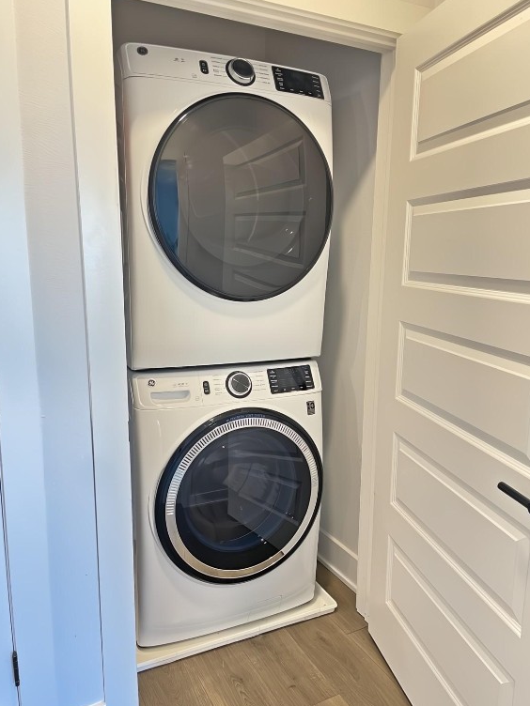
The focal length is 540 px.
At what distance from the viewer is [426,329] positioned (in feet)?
4.84

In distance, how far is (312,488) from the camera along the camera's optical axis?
6.15 feet

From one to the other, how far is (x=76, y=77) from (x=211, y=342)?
0.79m

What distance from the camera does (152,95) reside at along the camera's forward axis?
1.49 m

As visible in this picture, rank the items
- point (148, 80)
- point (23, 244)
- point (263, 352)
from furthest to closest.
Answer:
point (263, 352) → point (148, 80) → point (23, 244)

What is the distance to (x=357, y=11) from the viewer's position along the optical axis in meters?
1.48

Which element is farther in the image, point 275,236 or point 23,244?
point 275,236

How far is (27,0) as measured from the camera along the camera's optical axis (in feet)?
3.69

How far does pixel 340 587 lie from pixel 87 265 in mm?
1589

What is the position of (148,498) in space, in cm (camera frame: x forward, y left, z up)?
(164, 35, -44)

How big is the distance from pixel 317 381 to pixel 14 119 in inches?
46.1

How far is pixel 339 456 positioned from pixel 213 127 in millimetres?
1289

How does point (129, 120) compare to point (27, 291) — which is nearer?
point (27, 291)

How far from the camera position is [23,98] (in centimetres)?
116

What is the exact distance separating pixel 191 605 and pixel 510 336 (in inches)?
51.1

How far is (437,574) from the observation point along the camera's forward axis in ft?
4.74

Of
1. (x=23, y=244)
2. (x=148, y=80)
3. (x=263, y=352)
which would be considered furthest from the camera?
(x=263, y=352)

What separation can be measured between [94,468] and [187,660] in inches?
33.0

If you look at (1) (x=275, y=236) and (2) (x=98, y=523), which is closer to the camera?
(2) (x=98, y=523)

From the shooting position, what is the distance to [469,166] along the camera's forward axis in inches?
50.0

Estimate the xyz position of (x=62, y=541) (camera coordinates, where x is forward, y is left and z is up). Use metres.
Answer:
(1.35, 0.50, -0.47)

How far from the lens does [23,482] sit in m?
1.28

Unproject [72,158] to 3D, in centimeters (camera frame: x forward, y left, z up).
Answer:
(121, 43, 44)
